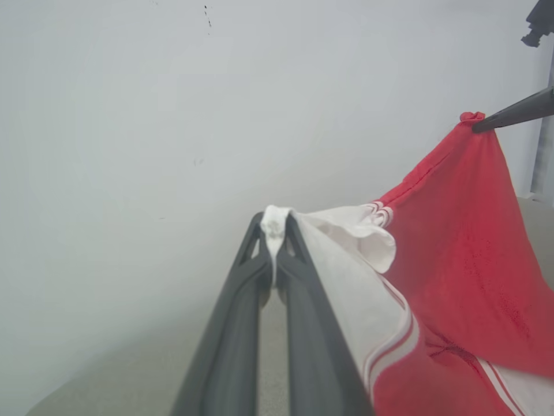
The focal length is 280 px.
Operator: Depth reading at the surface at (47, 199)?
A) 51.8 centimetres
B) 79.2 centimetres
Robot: A)
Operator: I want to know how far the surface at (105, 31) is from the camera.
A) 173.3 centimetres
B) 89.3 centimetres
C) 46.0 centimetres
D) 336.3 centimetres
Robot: C)
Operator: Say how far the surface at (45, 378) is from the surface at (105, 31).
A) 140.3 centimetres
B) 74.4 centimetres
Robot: B)
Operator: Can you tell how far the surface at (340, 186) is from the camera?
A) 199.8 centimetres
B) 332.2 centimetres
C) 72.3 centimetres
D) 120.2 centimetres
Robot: C)
